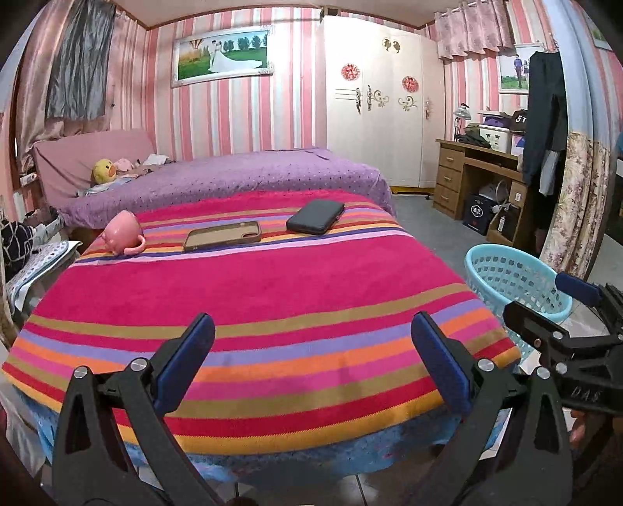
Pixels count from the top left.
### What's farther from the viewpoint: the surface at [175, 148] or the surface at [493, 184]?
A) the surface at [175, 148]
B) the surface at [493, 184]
A)

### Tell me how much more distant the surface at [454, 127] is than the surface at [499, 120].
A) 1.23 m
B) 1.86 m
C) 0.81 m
C)

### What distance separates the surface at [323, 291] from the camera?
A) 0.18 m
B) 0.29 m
B)

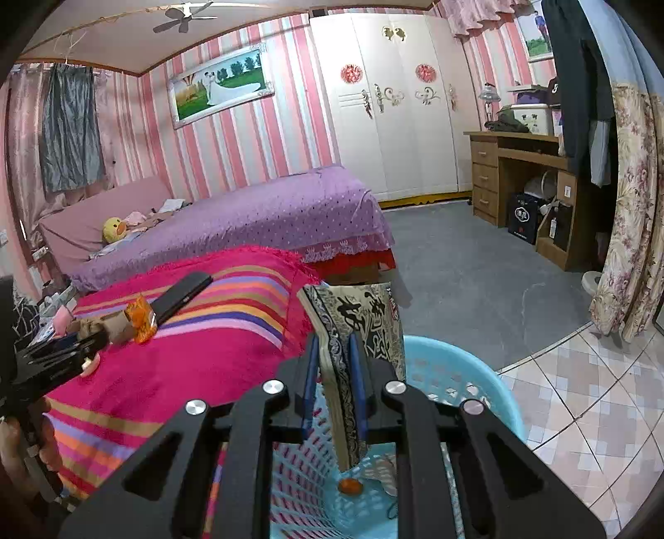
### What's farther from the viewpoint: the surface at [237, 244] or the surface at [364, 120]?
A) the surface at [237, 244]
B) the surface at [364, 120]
B)

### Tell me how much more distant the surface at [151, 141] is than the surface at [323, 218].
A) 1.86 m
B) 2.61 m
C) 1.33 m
C)

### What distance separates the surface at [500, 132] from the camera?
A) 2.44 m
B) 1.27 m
B)

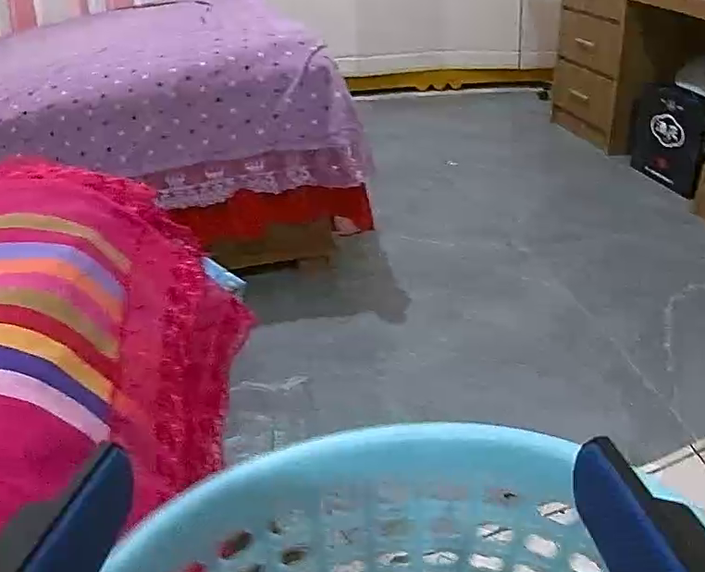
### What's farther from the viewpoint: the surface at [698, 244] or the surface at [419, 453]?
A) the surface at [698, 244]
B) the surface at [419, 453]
A)

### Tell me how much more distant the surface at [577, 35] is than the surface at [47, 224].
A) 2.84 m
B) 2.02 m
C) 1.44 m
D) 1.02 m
C)

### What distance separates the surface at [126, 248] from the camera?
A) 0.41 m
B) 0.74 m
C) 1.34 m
A)

